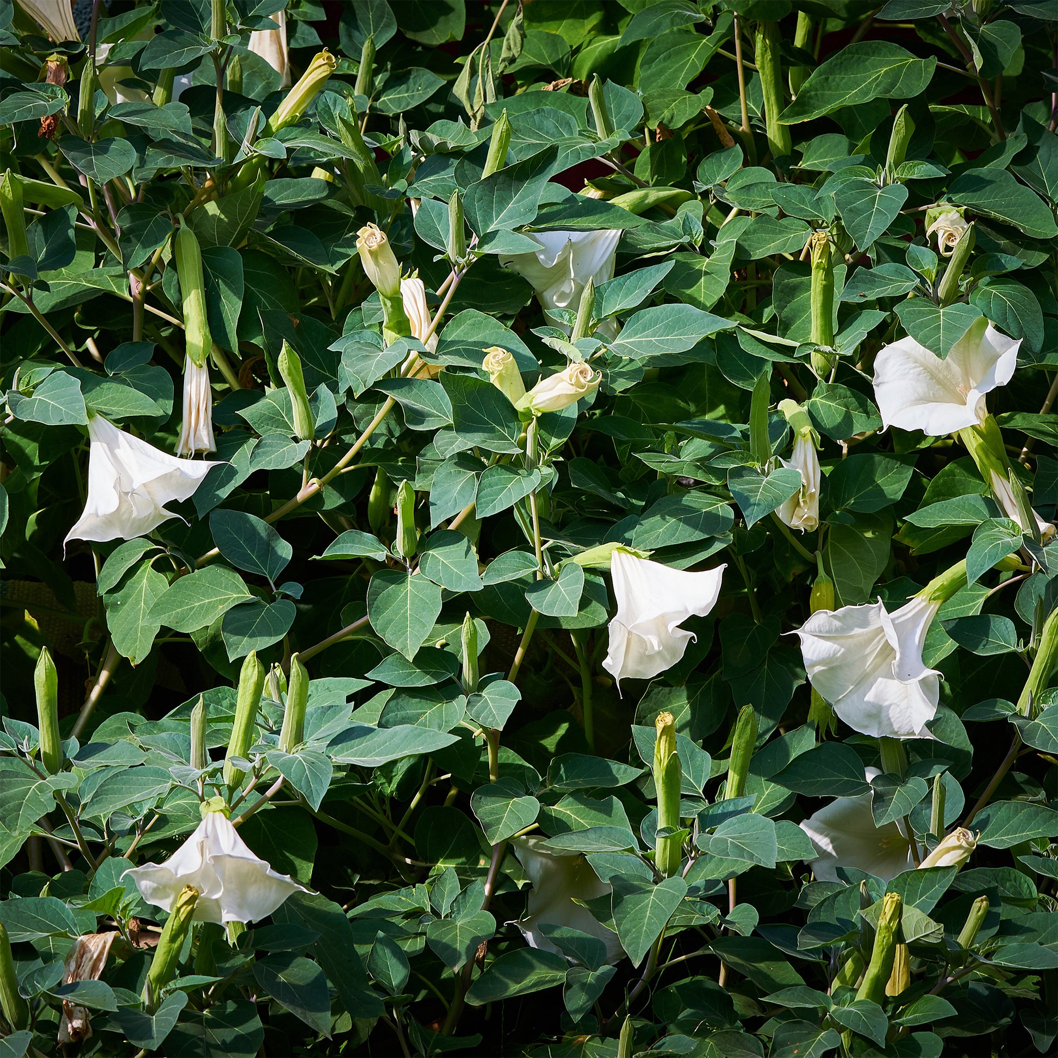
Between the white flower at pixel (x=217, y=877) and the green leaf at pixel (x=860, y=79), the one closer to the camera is the white flower.
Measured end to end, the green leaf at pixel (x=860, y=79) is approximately 13.7 cm.
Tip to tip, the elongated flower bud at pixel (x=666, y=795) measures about 11.0 cm.
